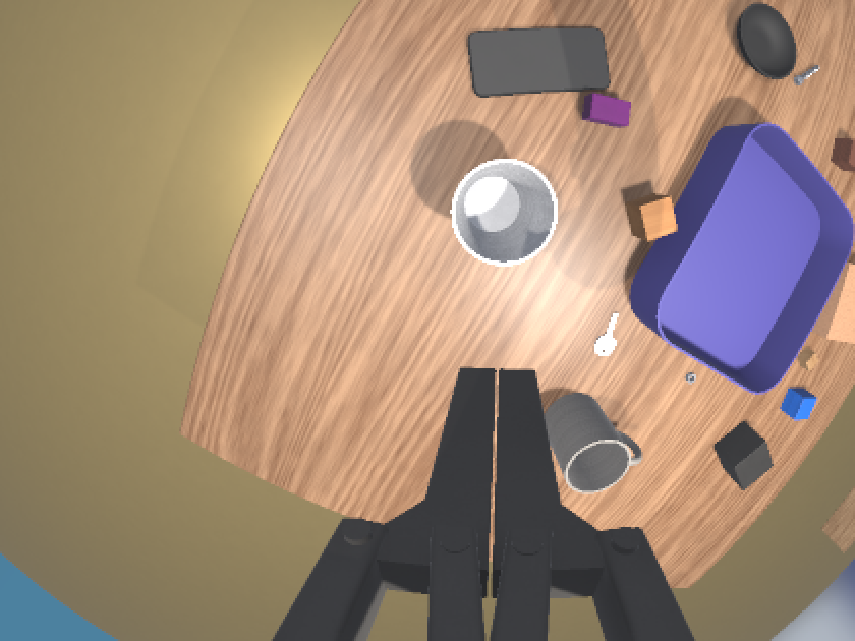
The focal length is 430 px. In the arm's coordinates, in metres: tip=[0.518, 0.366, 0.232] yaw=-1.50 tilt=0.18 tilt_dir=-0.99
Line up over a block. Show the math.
Block: at (607, 110)
Going straight down, the gripper lands at: (449, 221)
Offset right in the picture ≈ 0.151 m
Offset up in the picture ≈ 0.117 m
Picture right, in the arm's axes = (cos(yaw), sin(yaw)) = (cos(-1.50), sin(-1.50)) = (0.071, -0.997)
Picture up, in the arm's axes = (-sin(yaw), cos(yaw)) = (0.997, 0.071)
Move = offset right × picture right + offset up × picture up = 0.151 × (0.071, -0.997) + 0.117 × (0.997, 0.071) = (0.127, -0.142) m
New position = tip + move = (0.518, 0.366) + (0.127, -0.142) = (0.645, 0.224) m
Length of the move = √(0.127² + (-0.142)²) = 0.191 m
Lined up already (within 0.02 m)? 0.191 ≥ 0.02, so no
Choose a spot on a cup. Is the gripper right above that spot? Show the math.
Cup: at (503, 212)
Going straight down, the gripper lands at: (449, 221)
Offset right in the picture ≈ 0.054 m
Offset up in the picture ≈ 0.009 m
Picture right, in the arm's axes = (cos(yaw), sin(yaw)) = (cos(-1.50), sin(-1.50)) = (0.071, -0.997)
Picture up, in the arm's axes = (-sin(yaw), cos(yaw)) = (0.997, 0.071)
Move = offset right × picture right + offset up × picture up = 0.054 × (0.071, -0.997) + 0.009 × (0.997, 0.071) = (0.013, -0.053) m
New position = tip + move = (0.518, 0.366) + (0.013, -0.053) = (0.531, 0.313) m
Length of the move = √(0.013² + (-0.053)²) = 0.055 m
Lined up (within 0.02 m)? 0.055 ≥ 0.02, so no
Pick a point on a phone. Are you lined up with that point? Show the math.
Phone: at (538, 60)
Going straight down, the gripper lands at: (449, 221)
Offset right in the picture ≈ 0.084 m
Offset up in the picture ≈ 0.165 m
Picture right, in the arm's axes = (cos(yaw), sin(yaw)) = (cos(-1.50), sin(-1.50)) = (0.071, -0.997)
Picture up, in the arm's axes = (-sin(yaw), cos(yaw)) = (0.997, 0.071)
Move = offset right × picture right + offset up × picture up = 0.084 × (0.071, -0.997) + 0.165 × (0.997, 0.071) = (0.170, -0.072) m
New position = tip + move = (0.518, 0.366) + (0.170, -0.072) = (0.688, 0.294) m
Length of the move = √(0.170² + (-0.072)²) = 0.185 m
Lined up (within 0.02 m)? 0.185 ≥ 0.02, so no
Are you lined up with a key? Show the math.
Key: at (607, 338)
Going straight down, the gripper lands at: (449, 221)
Offset right in the picture ≈ 0.179 m
Offset up in the picture ≈ -0.132 m
Picture right, in the arm's axes = (cos(yaw), sin(yaw)) = (cos(-1.50), sin(-1.50)) = (0.071, -0.997)
Picture up, in the arm's axes = (-sin(yaw), cos(yaw)) = (0.997, 0.071)
Move = offset right × picture right + offset up × picture up = 0.179 × (0.071, -0.997) + (-0.132) × (0.997, 0.071) = (-0.119, -0.188) m
New position = tip + move = (0.518, 0.366) + (-0.119, -0.188) = (0.399, 0.178) m
Length of the move = √((-0.119)² + (-0.188)²) = 0.222 m
Lined up (within 0.02 m)? 0.222 ≥ 0.02, so no
